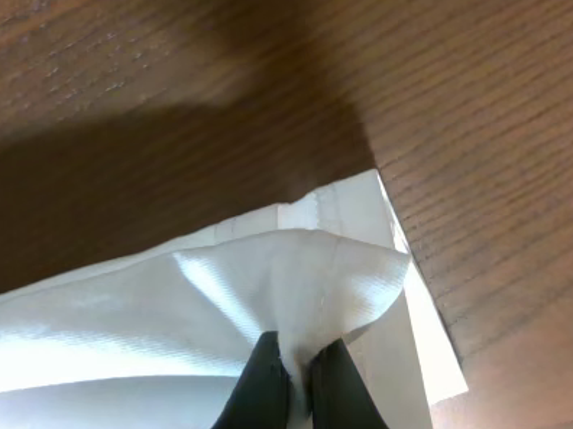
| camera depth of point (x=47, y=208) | 6.0 inches |
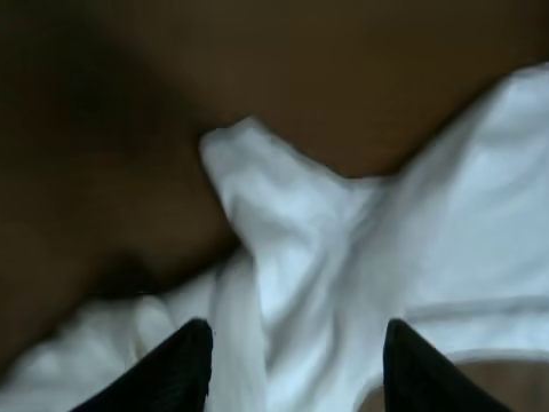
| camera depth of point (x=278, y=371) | 10.4 inches |
